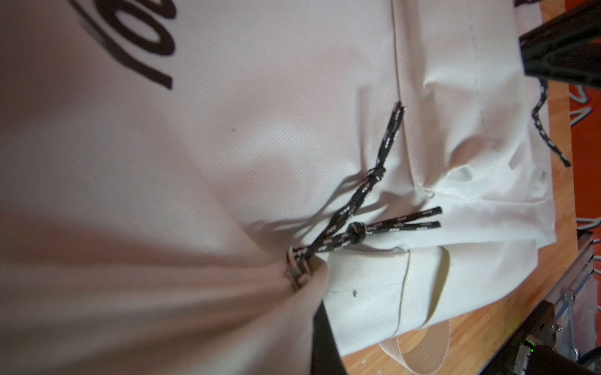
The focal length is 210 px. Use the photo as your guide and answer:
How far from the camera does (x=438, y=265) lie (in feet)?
0.409

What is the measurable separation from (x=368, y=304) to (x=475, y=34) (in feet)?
0.456

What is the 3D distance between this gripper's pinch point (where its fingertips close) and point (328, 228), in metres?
0.032

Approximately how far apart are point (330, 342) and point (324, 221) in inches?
1.87

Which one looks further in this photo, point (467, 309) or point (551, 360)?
point (551, 360)

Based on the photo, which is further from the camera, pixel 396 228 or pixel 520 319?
pixel 520 319

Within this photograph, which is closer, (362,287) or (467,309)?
(362,287)

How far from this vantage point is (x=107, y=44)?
7.2 cm

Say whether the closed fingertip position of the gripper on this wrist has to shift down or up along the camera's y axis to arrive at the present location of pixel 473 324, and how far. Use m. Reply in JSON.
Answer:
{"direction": "down", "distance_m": 0.105}

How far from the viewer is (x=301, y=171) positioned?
0.096 m

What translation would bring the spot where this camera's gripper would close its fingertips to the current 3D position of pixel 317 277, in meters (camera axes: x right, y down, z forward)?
(0.006, -0.013, -0.007)

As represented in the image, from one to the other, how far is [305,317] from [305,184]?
49 millimetres

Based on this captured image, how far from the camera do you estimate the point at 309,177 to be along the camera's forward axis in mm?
98

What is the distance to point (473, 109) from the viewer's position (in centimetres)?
10.4

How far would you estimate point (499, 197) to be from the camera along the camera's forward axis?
0.142 metres

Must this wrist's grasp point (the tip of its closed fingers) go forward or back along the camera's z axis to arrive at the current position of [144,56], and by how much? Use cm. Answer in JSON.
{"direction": "back", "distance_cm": 1.8}

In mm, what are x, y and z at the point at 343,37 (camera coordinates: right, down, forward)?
(19, -68, 107)

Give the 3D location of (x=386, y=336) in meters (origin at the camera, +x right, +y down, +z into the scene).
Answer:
(0.045, 0.082, 0.118)

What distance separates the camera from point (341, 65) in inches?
4.11

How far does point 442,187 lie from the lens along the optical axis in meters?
0.106

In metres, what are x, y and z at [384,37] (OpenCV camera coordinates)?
(0.044, -0.074, 0.116)

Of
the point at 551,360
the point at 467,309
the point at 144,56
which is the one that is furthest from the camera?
the point at 551,360

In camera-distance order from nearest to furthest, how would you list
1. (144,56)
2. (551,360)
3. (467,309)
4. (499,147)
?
(144,56), (499,147), (467,309), (551,360)

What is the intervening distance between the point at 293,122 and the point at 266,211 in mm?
38

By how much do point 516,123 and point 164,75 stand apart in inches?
6.10

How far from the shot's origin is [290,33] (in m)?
0.095

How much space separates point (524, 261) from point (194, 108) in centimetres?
24.4
